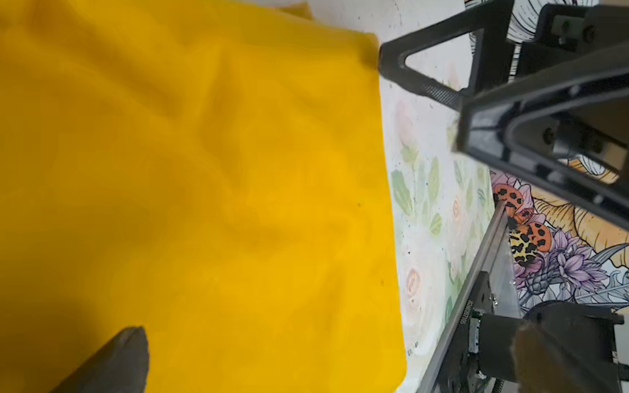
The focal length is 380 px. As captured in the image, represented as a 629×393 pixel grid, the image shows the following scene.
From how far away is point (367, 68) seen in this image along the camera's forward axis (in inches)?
8.42

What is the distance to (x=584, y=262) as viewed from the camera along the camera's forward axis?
2.180 feet

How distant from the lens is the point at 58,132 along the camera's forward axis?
0.352 feet

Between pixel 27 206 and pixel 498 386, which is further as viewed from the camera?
pixel 498 386

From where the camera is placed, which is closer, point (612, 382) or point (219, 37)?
point (219, 37)

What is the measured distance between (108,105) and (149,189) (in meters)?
0.028

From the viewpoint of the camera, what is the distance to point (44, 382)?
11.0cm

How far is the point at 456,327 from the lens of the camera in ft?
1.425

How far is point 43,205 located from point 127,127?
29 millimetres

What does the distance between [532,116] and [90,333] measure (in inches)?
5.51

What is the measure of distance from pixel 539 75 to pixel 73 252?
0.463ft

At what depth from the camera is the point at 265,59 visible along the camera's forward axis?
0.153 meters

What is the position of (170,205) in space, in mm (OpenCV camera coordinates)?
(-48, 2, 132)

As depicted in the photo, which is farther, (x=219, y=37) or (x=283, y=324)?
(x=283, y=324)

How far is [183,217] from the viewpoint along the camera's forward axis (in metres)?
0.136

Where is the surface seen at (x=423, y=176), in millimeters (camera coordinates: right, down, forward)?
(111, -21, 382)

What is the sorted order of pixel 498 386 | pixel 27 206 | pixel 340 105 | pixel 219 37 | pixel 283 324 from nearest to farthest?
pixel 27 206 < pixel 219 37 < pixel 283 324 < pixel 340 105 < pixel 498 386

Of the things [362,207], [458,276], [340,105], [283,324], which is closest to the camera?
[283,324]

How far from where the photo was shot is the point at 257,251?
0.526ft

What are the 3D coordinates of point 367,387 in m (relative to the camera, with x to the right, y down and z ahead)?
(0.029, 0.095, 0.224)

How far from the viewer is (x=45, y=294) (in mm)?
109

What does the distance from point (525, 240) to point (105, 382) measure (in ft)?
2.504

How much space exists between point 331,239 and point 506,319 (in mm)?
341
